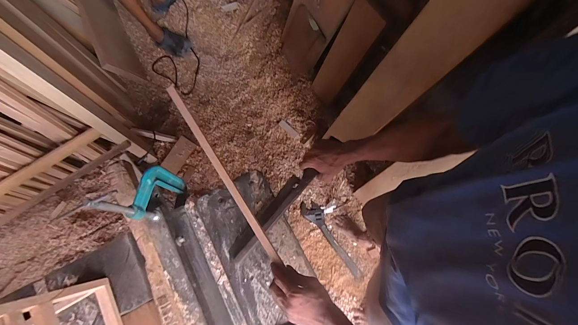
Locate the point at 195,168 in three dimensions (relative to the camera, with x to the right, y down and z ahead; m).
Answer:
(-0.501, 0.035, 1.378)

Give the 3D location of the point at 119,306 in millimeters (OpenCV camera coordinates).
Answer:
(-389, 330, 588)

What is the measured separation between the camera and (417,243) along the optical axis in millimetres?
400

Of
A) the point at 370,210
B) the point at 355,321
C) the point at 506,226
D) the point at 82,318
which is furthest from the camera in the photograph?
the point at 355,321

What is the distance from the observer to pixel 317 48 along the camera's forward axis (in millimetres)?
1347

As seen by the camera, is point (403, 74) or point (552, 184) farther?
point (403, 74)

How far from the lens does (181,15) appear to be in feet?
5.09

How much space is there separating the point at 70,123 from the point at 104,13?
0.77m

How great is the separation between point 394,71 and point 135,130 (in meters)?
1.21

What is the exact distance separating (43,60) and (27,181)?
0.70m

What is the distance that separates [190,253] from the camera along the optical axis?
624 mm

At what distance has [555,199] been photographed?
0.20 meters

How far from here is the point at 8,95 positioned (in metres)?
0.96

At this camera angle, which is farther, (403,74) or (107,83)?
(107,83)

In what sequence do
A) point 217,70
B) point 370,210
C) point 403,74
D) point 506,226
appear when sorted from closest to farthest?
point 506,226
point 403,74
point 370,210
point 217,70

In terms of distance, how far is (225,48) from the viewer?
1.56m

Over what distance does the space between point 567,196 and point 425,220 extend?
0.622ft

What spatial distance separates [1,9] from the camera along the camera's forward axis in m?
0.80

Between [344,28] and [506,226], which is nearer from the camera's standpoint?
[506,226]

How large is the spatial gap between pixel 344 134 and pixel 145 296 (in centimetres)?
83.8

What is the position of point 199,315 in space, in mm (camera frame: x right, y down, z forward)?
(-190, 327, 547)

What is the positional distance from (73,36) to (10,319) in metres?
1.40

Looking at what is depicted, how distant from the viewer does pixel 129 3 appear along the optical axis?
4.256 feet
